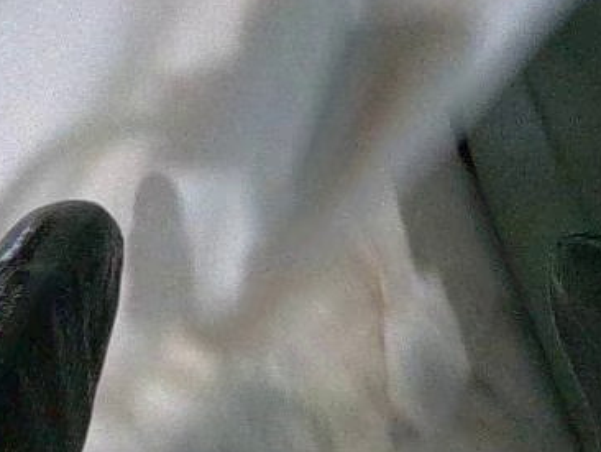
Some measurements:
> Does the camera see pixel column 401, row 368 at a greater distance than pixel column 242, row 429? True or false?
True
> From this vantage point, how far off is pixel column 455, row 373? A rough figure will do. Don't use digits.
Ninety-two centimetres
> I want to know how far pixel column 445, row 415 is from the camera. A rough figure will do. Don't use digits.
Eighty-nine centimetres
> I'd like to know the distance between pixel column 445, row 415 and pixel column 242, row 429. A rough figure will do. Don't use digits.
Twenty-nine centimetres
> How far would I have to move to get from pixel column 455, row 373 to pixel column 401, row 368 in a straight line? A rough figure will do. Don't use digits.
Nine centimetres
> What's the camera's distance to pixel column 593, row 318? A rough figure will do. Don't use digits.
Nine centimetres
